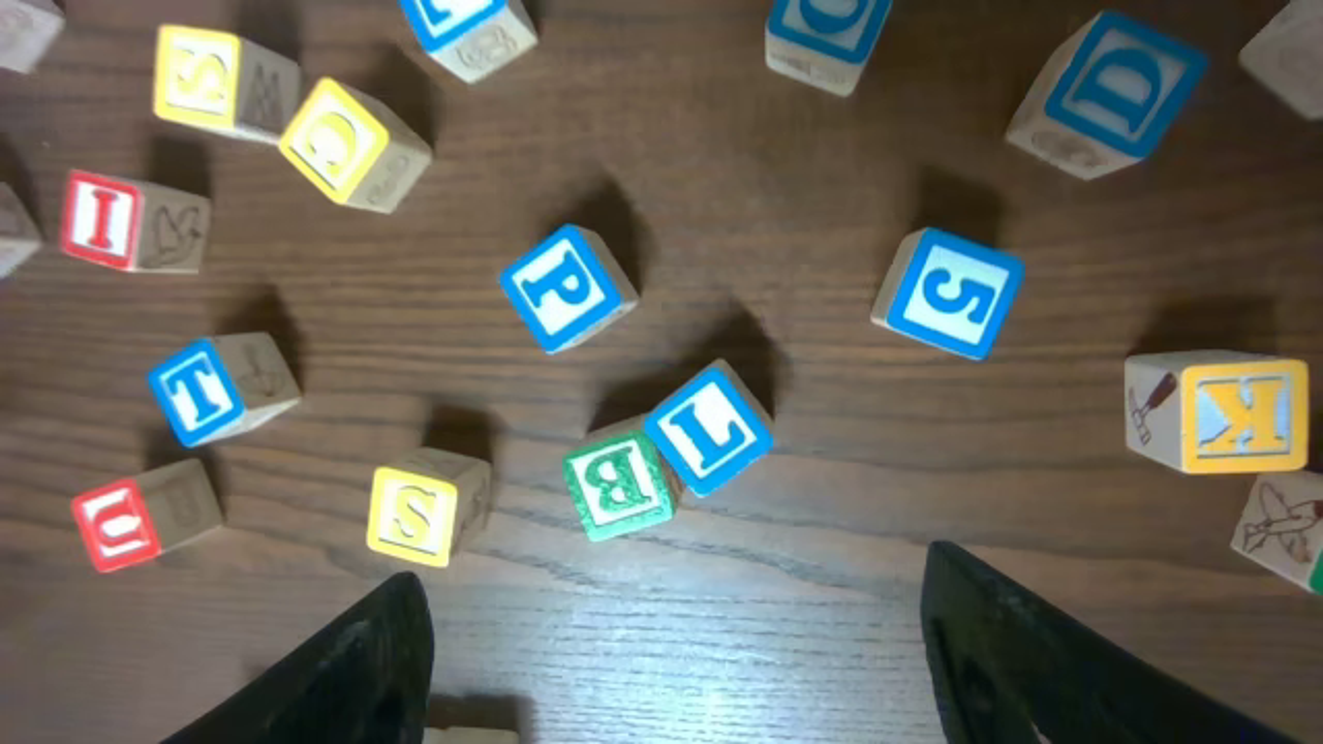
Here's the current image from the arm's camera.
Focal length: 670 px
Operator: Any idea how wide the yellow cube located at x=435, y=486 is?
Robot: 3.8 centimeters.
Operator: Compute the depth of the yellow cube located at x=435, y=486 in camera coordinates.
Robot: 22.2 centimeters.
